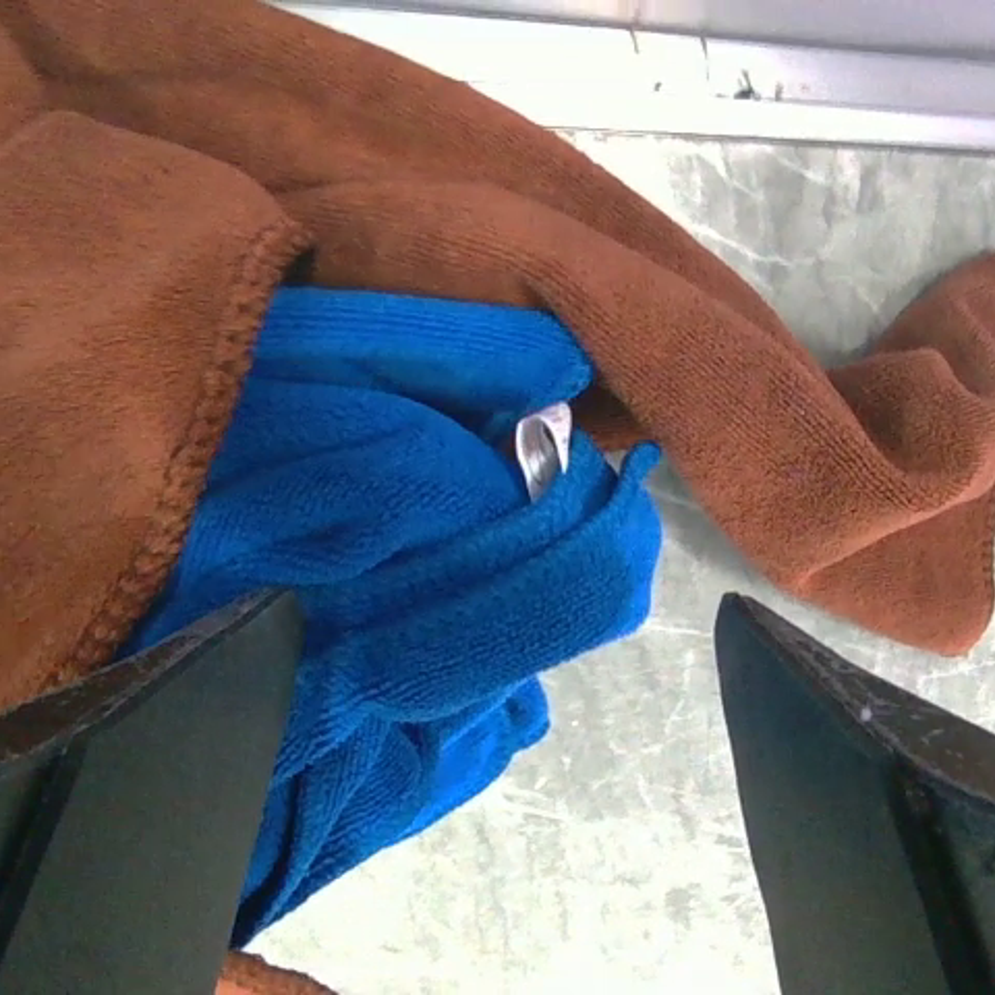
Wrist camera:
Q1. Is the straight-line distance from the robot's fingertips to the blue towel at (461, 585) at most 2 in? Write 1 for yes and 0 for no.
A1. 1

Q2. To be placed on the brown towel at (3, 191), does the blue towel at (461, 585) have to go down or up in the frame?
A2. up

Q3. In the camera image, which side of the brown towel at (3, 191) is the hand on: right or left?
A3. right

